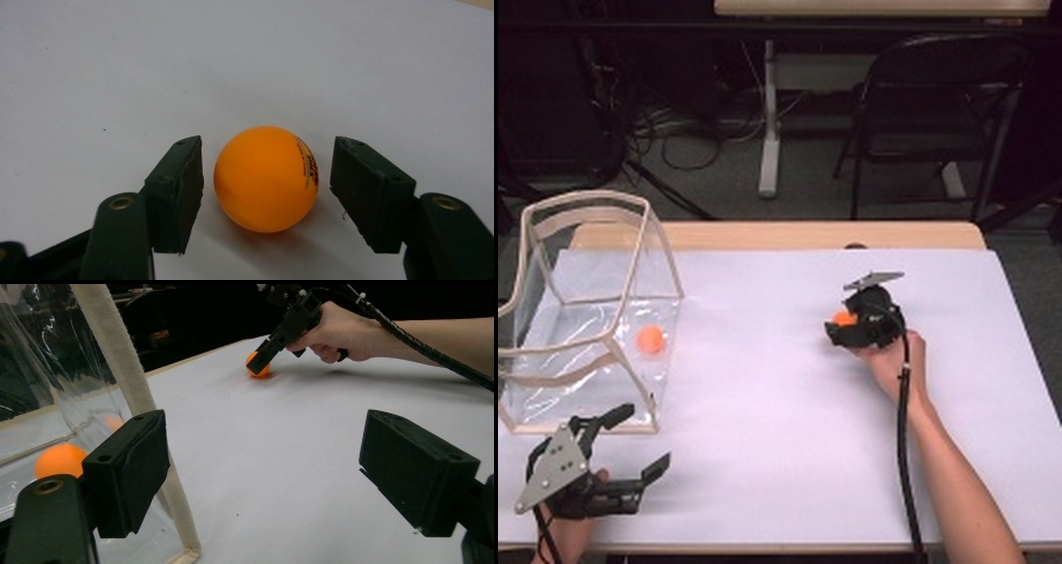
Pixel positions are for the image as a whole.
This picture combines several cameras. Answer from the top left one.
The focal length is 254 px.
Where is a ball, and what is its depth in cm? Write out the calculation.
Location: (265, 178)
Opposite edges: (265, 126), (265, 232)
Size in pixels = 232 - 126 = 106 px
Real size: about 3.8 cm
Depth = focal length * real size / size in pixels = 254 * 3.8 / 106 = 9.1 cm
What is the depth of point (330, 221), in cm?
11.0
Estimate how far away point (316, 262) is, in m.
0.10
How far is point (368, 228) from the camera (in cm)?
7.2
